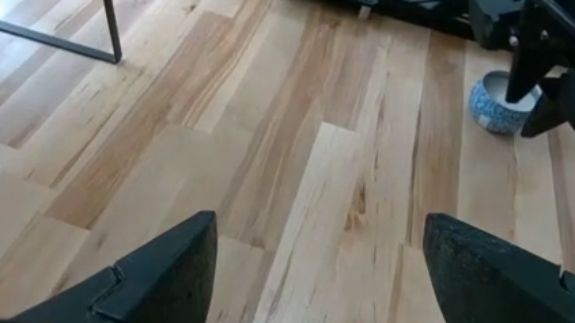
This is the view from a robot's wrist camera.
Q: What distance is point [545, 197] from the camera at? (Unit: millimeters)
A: 395mm.
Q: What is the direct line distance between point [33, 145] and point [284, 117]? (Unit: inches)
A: 8.5in.
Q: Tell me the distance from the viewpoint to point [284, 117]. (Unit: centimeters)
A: 41.3cm.
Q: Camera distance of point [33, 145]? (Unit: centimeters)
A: 35.5cm.
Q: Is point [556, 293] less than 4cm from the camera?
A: No.
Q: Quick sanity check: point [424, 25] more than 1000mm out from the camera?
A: No.
